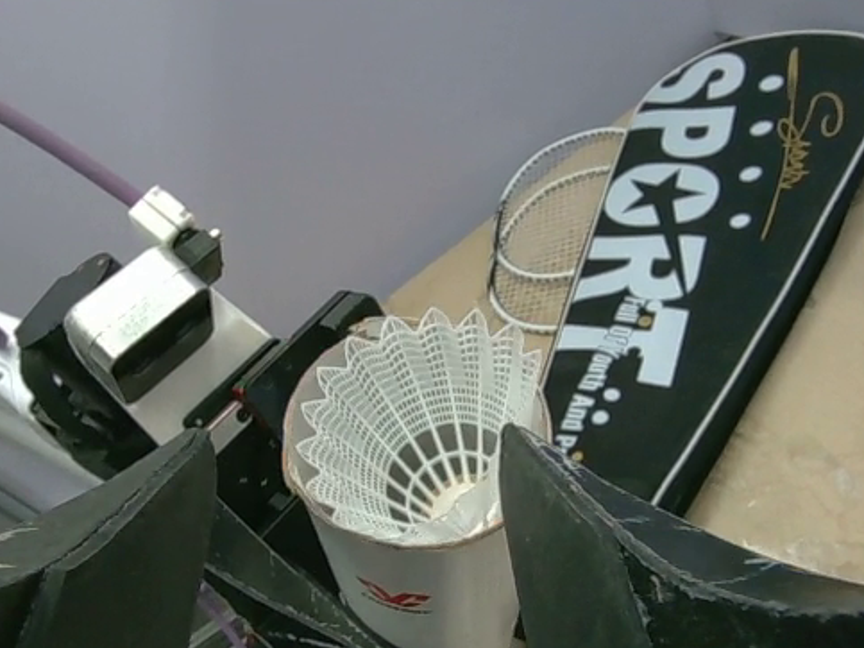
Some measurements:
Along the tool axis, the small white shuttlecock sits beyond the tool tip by 1 in.
